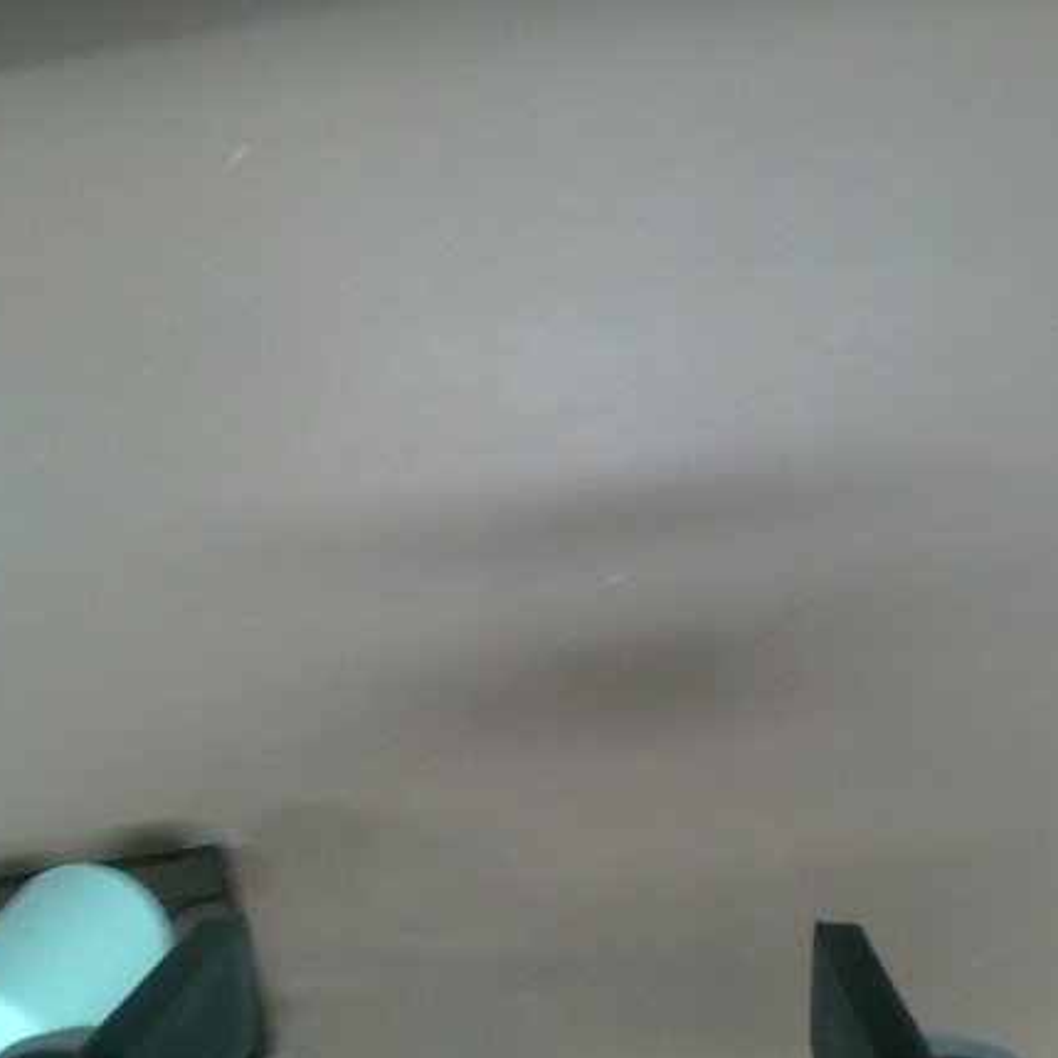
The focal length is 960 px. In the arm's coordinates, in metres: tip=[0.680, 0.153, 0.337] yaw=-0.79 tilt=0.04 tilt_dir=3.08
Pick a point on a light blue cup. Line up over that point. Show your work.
Light blue cup: at (72, 943)
Going straight down, the gripper lands at: (595, 617)
Offset right in the image ≈ -0.223 m
Offset up in the image ≈ -0.118 m
Image right, in the arm's axes = (cos(yaw), sin(yaw)) = (cos(-0.79), sin(-0.79)) = (0.704, -0.710)
Image up, in the arm's axes = (-sin(yaw), cos(yaw)) = (0.710, 0.704)
Move = offset right × image right + offset up × image up = -0.223 × (0.704, -0.710) + (-0.118) × (0.710, 0.704) = (-0.241, 0.075) m
Target = tip + move = (0.680, 0.153) + (-0.241, 0.075) = (0.439, 0.228) m
Length of the move = √((-0.241)² + 0.075²) = 0.252 m
Already lined up (within 0.02 m)? 0.252 ≥ 0.02, so no
